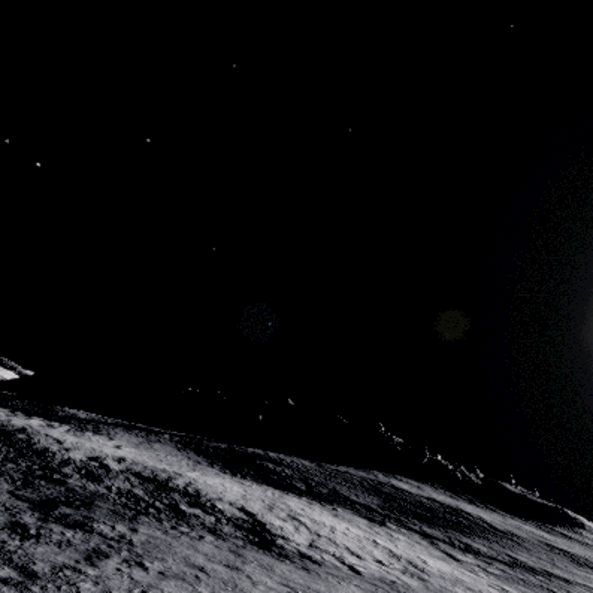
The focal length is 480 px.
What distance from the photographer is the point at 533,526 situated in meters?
52.5

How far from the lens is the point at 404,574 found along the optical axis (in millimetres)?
16750

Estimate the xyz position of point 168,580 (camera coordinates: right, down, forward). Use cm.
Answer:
(-235, 547, 918)

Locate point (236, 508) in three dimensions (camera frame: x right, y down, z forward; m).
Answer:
(-2.48, 9.63, 21.24)

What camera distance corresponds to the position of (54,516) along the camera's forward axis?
12.9m

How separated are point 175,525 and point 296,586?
19.0 feet

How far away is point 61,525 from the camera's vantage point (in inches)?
476

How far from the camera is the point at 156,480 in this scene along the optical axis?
2306cm

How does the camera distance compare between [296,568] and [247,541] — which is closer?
[296,568]

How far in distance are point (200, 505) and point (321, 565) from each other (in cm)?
741

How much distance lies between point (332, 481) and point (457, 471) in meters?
39.5

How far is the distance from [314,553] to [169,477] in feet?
35.3

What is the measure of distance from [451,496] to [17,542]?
2187 inches

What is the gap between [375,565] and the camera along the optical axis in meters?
17.1

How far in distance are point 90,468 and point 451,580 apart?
16279 mm

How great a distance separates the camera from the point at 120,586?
8.28 metres

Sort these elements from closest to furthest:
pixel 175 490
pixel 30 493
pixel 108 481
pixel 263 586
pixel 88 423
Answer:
pixel 263 586
pixel 30 493
pixel 108 481
pixel 175 490
pixel 88 423

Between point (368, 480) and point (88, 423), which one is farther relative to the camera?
point (368, 480)

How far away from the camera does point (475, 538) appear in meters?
34.0

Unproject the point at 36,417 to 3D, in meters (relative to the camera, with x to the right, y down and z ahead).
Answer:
(-18.60, 9.36, 38.00)

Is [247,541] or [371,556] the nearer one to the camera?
[247,541]

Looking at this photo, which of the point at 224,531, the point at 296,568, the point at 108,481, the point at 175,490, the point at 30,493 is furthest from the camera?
the point at 175,490

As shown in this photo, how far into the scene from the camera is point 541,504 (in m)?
67.7
